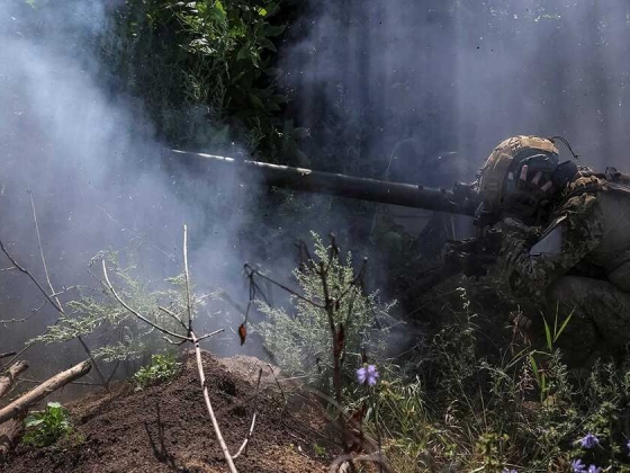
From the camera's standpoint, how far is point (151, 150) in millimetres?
5685

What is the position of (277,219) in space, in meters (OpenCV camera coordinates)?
(-0.31, -0.14, 5.80)

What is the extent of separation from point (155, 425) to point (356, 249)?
2.98 m

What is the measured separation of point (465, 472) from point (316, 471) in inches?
31.5

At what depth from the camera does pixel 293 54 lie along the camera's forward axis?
6.70 metres

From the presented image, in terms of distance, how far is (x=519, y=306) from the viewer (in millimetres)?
4821

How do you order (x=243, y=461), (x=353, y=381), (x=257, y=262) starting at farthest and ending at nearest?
(x=257, y=262) → (x=353, y=381) → (x=243, y=461)

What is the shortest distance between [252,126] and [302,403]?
2.97 m

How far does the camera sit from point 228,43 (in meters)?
5.88

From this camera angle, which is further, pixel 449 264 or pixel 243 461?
pixel 449 264

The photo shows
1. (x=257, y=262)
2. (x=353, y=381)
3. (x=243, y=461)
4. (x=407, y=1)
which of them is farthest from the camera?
(x=407, y=1)

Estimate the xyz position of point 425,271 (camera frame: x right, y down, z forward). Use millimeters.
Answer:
(831, 266, 5231)

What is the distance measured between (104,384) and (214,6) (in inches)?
128

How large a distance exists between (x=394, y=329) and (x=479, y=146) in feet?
8.58

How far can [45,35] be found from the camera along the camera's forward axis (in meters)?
5.89

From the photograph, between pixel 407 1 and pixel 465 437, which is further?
pixel 407 1

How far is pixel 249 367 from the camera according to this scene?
402cm

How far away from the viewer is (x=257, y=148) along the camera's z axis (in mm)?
6225

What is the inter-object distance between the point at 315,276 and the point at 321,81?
324cm

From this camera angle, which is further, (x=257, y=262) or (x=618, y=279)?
(x=257, y=262)

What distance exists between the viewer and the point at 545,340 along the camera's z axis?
4890 mm

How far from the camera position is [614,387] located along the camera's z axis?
11.4 ft

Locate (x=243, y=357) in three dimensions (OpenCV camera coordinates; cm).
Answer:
(-42, 71, 418)
